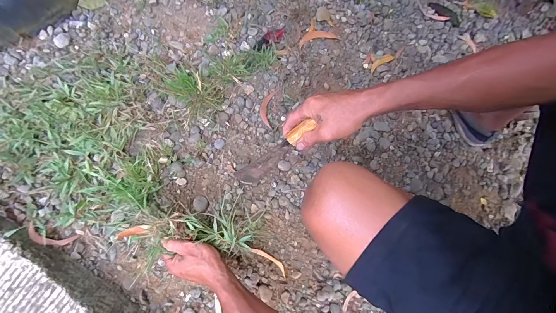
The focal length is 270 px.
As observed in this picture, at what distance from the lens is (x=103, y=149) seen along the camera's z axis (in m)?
0.569

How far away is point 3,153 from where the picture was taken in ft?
1.801

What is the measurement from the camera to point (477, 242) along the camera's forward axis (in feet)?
1.131

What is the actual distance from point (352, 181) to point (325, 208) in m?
0.051

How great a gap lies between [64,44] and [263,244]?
0.674 m

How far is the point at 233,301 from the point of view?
0.436 m

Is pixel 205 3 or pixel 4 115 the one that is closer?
pixel 4 115

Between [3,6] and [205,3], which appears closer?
[3,6]

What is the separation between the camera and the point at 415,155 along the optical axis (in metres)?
0.698

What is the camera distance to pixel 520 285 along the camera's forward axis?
0.298 m

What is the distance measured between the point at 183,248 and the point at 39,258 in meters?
0.267

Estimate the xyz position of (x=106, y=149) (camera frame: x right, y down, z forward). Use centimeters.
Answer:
(-36.3, -1.6, 56.9)

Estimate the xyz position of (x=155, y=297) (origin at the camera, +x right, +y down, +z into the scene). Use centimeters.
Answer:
(-24.7, 28.4, 55.0)

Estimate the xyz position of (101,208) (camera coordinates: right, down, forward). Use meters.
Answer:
(-0.358, 0.105, 0.550)

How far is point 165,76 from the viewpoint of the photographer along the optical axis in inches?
25.23

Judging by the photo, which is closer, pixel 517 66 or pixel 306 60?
pixel 517 66

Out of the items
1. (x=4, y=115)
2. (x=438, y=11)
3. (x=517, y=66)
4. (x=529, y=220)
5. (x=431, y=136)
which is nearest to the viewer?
(x=517, y=66)

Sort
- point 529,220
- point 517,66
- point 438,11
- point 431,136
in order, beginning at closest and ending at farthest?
1. point 517,66
2. point 529,220
3. point 431,136
4. point 438,11

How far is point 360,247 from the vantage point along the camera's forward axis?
0.332 metres

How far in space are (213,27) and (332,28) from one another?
349 millimetres

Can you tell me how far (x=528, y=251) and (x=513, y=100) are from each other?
0.203 metres

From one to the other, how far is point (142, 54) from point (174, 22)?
0.436 ft

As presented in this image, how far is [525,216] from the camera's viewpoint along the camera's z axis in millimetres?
403
